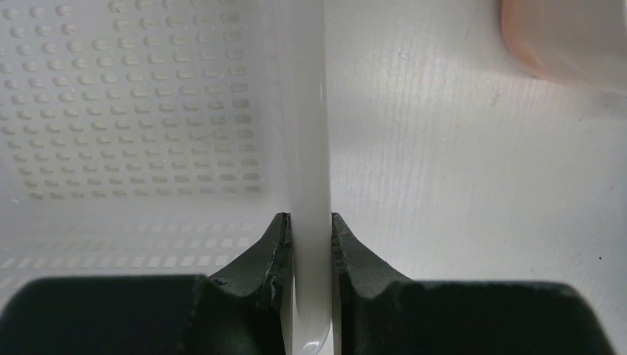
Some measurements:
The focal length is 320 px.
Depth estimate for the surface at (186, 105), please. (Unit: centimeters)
About 20.0 centimeters.

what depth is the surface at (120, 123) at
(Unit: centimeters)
About 20.7 centimeters.

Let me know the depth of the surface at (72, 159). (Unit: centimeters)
About 21.8 centimeters.

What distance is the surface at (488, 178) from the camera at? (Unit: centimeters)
About 21.5 centimeters.

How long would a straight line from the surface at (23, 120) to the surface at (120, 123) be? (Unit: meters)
About 0.064 meters.

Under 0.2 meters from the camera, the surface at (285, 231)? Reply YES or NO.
YES.

